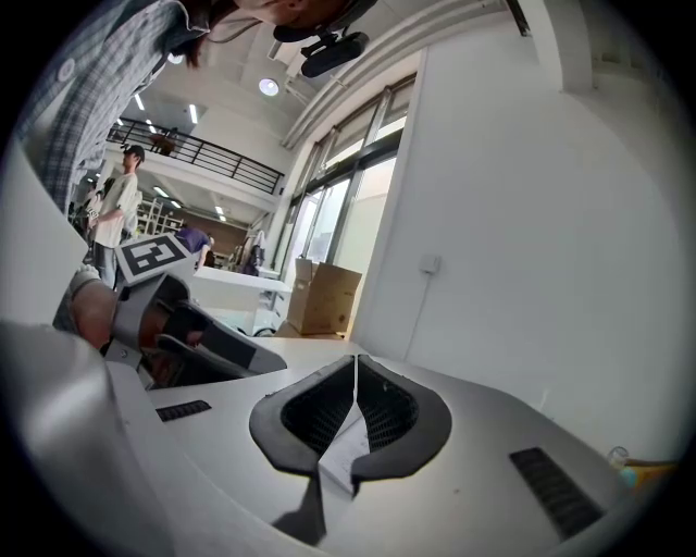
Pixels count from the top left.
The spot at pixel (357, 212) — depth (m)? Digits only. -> 1.759
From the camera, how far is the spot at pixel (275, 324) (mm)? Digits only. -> 1973
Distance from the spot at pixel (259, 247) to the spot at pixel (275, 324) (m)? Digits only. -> 2.061
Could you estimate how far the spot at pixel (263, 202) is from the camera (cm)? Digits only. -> 417.4
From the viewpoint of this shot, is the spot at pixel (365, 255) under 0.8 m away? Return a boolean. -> False
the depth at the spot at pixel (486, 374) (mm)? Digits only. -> 436
